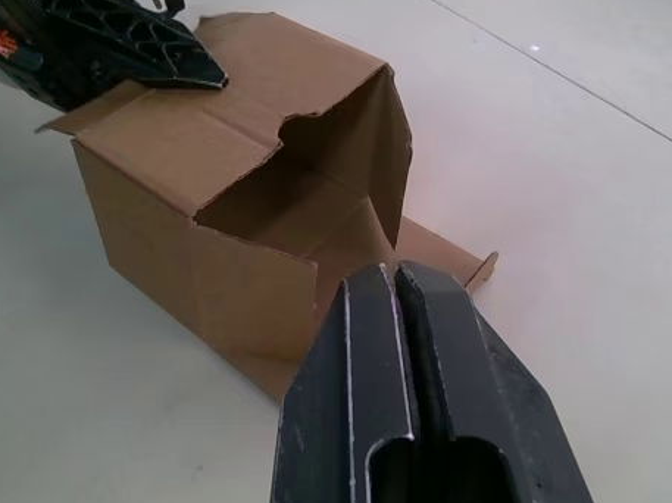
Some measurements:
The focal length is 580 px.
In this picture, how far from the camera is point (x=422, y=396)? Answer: Roughly 2.5 in.
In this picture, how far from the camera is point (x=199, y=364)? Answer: Roughly 9.1 in.
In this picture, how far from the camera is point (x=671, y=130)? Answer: Roughly 11.9 in.
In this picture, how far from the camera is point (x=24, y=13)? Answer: Roughly 7.9 in.
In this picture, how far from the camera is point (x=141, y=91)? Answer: Roughly 8.1 in.
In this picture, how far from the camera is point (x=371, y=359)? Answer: Roughly 2.6 in.
